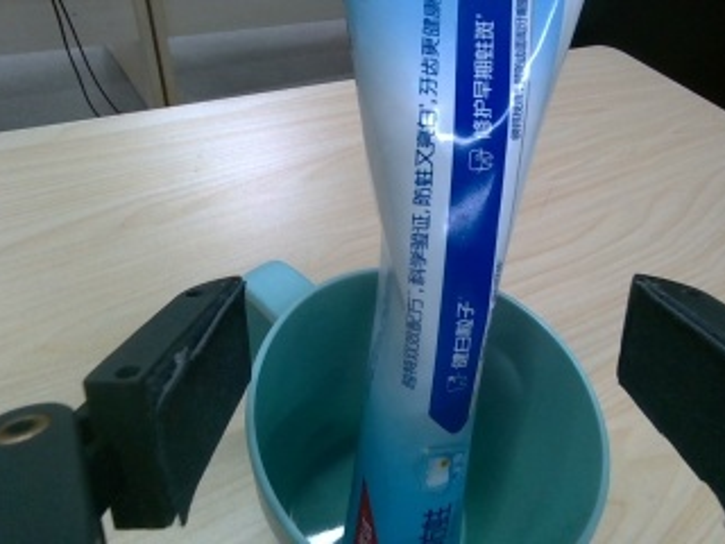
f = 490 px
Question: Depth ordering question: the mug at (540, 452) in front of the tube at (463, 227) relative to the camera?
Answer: no

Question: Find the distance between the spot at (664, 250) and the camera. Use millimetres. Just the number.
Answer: 326

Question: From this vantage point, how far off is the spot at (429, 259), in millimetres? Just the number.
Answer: 94

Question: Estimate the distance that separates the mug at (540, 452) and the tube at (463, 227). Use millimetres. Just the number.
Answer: 81

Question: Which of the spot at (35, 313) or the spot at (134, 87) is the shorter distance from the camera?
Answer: spot at (35, 313)

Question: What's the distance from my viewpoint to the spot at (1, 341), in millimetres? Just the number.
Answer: 224

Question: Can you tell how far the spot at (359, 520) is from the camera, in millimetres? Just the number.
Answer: 123

